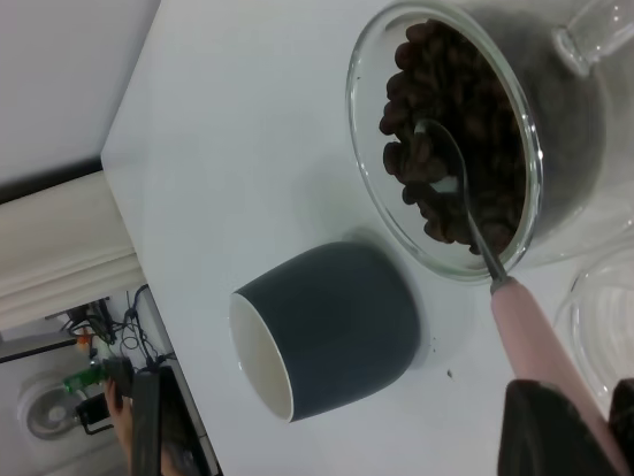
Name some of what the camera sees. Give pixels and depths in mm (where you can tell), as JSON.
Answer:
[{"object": "clear coffee cup", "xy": [450, 132]}, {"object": "pink spoon", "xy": [536, 328], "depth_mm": 139}]

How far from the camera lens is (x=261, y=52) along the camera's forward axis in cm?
46.1

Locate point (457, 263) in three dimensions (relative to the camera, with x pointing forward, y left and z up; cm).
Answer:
(23.2, -4.6, -0.9)

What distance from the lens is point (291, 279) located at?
38.4cm

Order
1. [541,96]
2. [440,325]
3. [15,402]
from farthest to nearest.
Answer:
[15,402], [440,325], [541,96]

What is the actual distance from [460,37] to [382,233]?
212mm

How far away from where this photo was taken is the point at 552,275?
301mm

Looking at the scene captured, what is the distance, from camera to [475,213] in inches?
8.62

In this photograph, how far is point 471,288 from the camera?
352 mm

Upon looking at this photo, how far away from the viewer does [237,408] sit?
813 mm

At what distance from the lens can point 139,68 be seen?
0.691 metres

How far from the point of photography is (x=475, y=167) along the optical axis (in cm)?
21.4

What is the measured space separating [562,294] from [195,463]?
127.6cm

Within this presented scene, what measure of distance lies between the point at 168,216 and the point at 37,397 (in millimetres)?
2345

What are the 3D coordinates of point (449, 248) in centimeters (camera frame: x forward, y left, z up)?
(23.6, -4.4, -0.4)

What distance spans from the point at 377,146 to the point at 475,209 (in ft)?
0.147

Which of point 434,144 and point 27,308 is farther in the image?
point 27,308

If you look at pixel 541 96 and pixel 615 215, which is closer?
pixel 541 96
